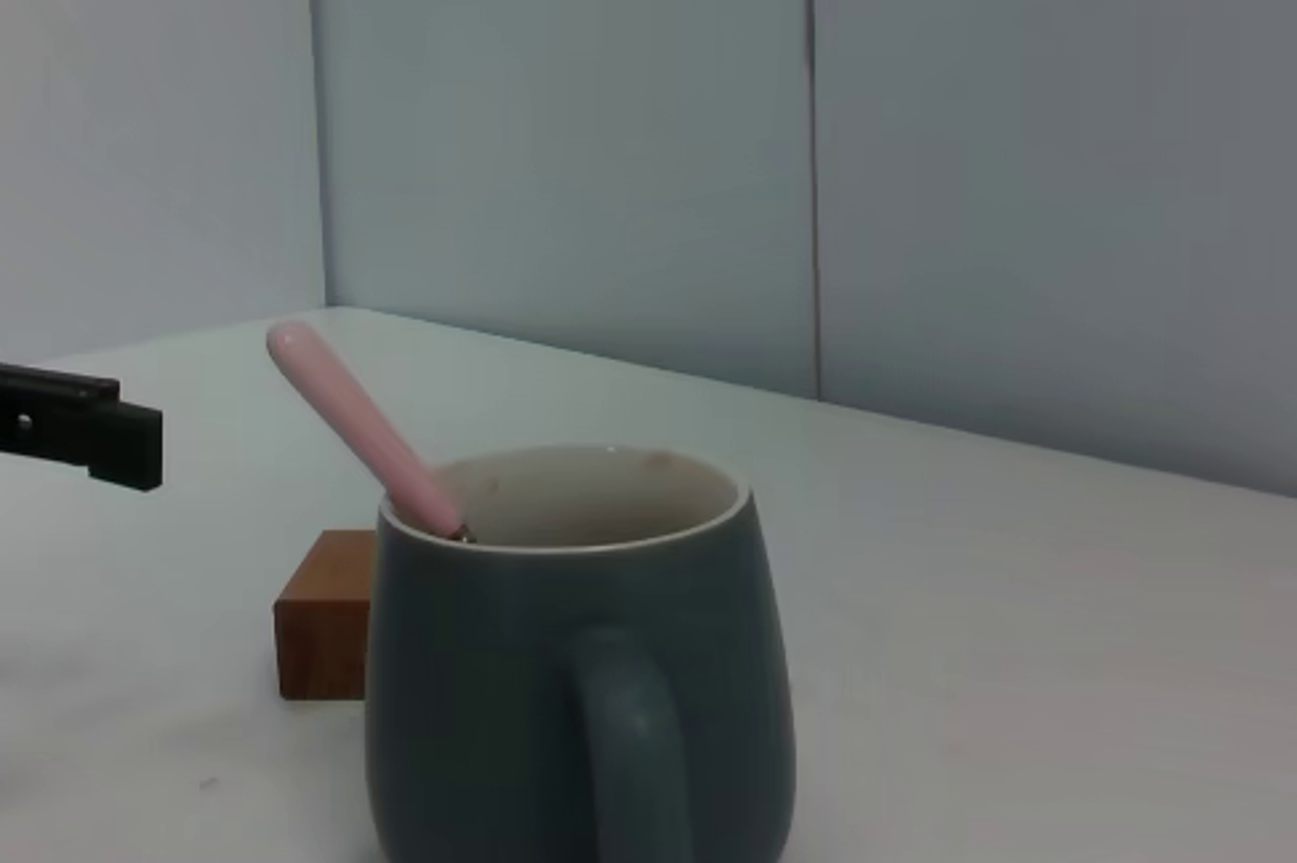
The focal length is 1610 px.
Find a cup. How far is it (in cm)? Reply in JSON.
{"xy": [576, 699], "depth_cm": 29.7}
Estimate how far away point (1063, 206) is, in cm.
65.1
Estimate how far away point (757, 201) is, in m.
0.77
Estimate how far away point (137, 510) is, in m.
0.65
